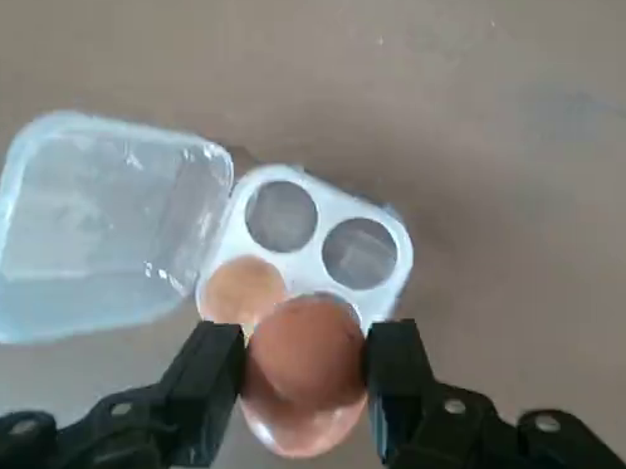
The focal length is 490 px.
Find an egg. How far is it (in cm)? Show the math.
Pixel: (304, 386)
Edges: (303, 297), (303, 457)
Size in the image = 457 − 297 = 160 px
Real size ≈ 4.0 cm
Depth = focal length × real size / size in the image = 490 × 4.0 / 160 = 12.2 cm
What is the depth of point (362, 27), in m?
0.27
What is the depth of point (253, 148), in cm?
28.9
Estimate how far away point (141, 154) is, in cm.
23.6
